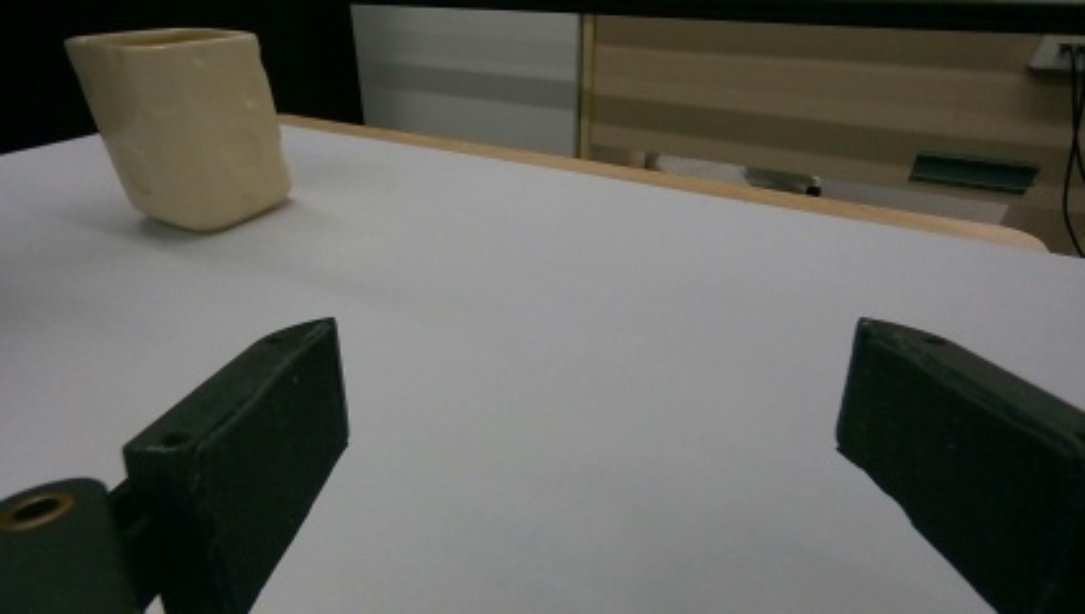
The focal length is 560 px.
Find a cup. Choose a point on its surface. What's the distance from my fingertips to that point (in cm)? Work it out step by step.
Where the fingertips would meet: at (585, 338), depth ~ 11.2 cm
Cup: at (180, 121), depth ~ 31.4 cm
Forward = object depth - fingertip depth = 31.4 - 11.2 = 20.2 cm
Right of the fingertips ~ -21.4 cm
Down from the fingertips ~ -11.2 cm
Distance = sqrt(forward**2 + right**2 + down**2) = sqrt(20.2**2 + (-21.4)**2 + (-11.2)**2) = 31.5 cm
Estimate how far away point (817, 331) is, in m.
0.263
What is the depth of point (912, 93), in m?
1.169
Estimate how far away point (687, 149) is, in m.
1.467
